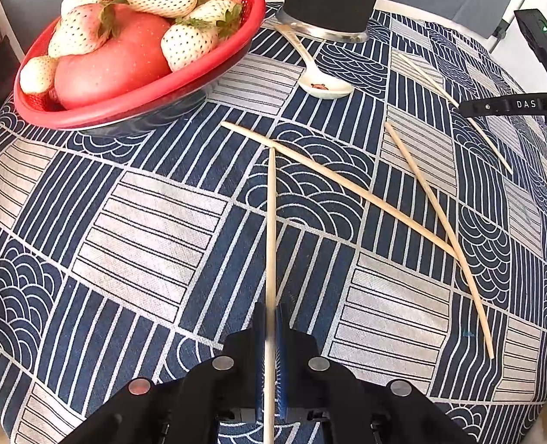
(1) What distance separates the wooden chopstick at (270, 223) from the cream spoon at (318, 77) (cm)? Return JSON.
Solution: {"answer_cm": 14.2}
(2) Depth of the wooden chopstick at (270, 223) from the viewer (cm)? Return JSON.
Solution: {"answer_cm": 14.2}
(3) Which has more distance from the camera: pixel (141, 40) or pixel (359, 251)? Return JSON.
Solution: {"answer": "pixel (359, 251)"}
